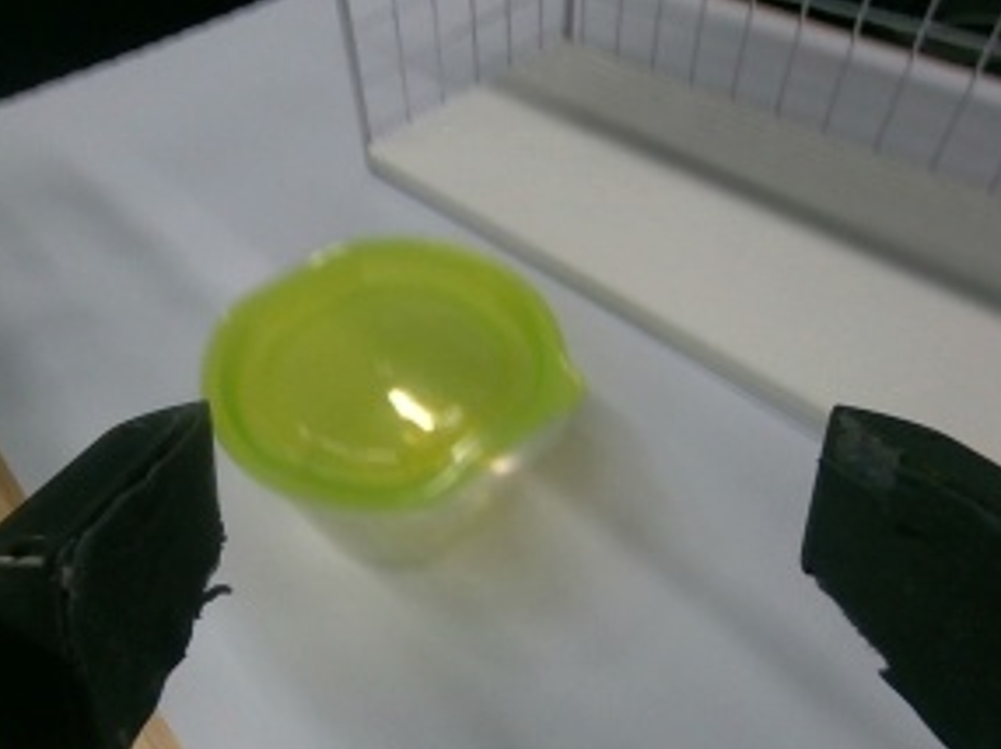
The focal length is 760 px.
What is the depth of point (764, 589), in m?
0.23
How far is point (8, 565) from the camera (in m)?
0.06
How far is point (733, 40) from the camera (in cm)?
43.6
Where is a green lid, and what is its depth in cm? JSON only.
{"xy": [390, 369], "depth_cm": 23.5}
